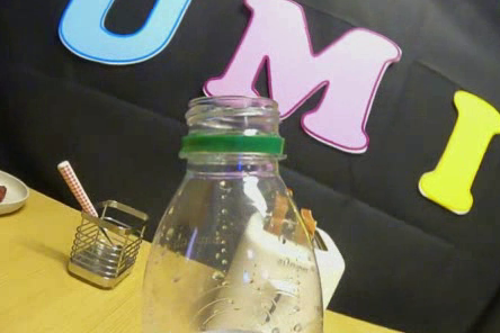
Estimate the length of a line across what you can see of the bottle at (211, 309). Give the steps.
Actual size ≈ 5.5 cm
Edge pixels: (143, 309), (322, 309)
Size in pixels = 322 − 143 = 179 px
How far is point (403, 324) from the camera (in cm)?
74.4
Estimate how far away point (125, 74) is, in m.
0.682
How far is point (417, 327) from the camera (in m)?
0.744
